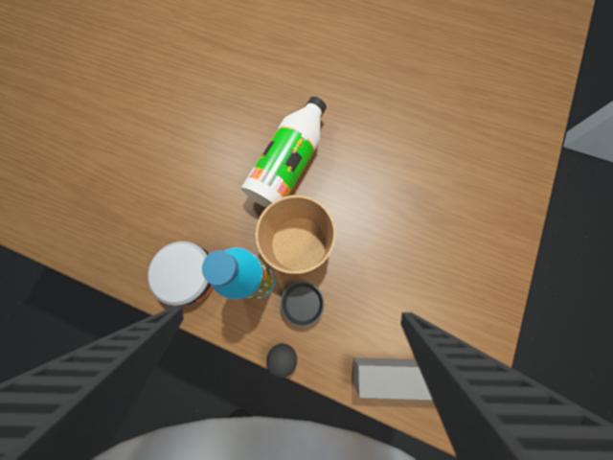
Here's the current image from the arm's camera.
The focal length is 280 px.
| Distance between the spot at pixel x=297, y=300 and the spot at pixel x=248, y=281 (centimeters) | 13 |
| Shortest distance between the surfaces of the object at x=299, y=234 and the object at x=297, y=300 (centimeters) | 1 |
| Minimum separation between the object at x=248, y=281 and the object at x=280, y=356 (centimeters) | 6 |
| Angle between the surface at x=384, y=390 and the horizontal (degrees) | 0 |
